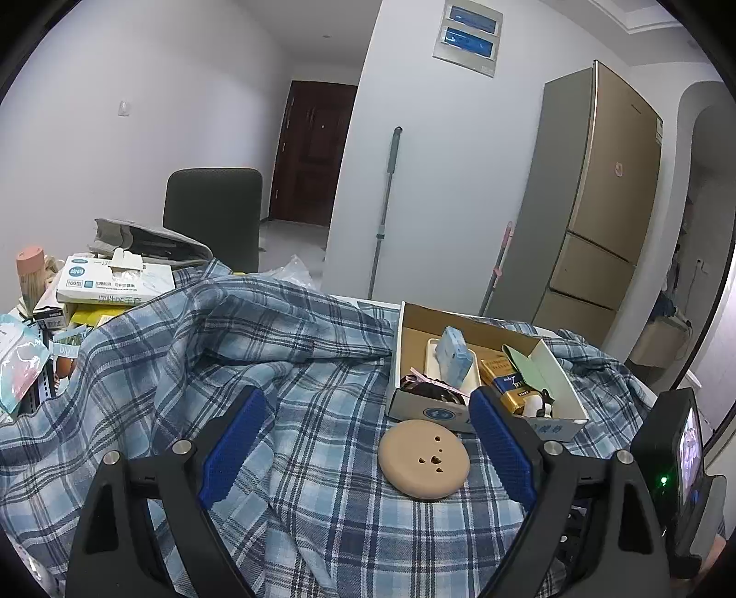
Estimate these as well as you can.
From where the camera is, is the point at (394, 359) the more distant one compared to the point at (506, 428)? Answer yes or no.
Yes.
How much distance separates the camera from the point at (456, 171)?
120.8 centimeters or so.
What's the difference between how far the point at (235, 351) is and how far the point at (486, 394) is from the camera?
Estimated 14.9 centimeters.
